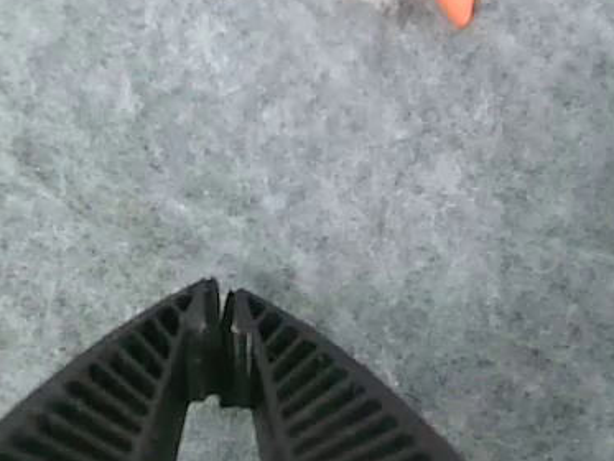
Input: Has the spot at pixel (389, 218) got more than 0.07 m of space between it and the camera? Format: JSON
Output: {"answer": true}
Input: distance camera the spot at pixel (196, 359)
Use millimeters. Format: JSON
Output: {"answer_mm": 121}
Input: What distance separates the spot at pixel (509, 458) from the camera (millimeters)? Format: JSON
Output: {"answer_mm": 164}
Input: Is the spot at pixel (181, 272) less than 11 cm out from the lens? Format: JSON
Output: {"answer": false}
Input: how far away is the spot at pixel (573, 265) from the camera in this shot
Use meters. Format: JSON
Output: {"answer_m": 0.167}
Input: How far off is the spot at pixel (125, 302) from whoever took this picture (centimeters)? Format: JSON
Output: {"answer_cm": 16.0}
